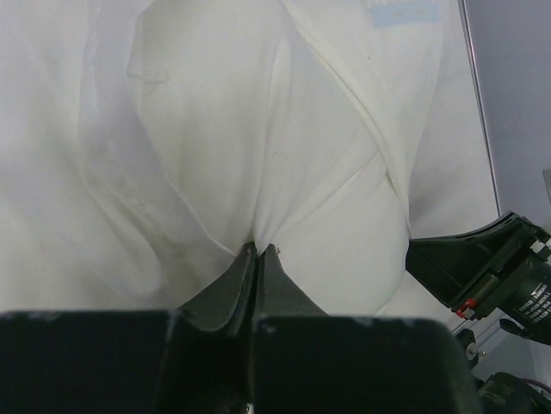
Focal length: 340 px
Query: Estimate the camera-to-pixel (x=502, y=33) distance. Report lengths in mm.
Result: 542 millimetres
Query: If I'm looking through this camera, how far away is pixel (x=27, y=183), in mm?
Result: 207 millimetres
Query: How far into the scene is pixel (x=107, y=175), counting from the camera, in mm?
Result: 221 millimetres
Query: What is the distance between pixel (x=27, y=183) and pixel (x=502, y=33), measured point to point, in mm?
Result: 677 millimetres
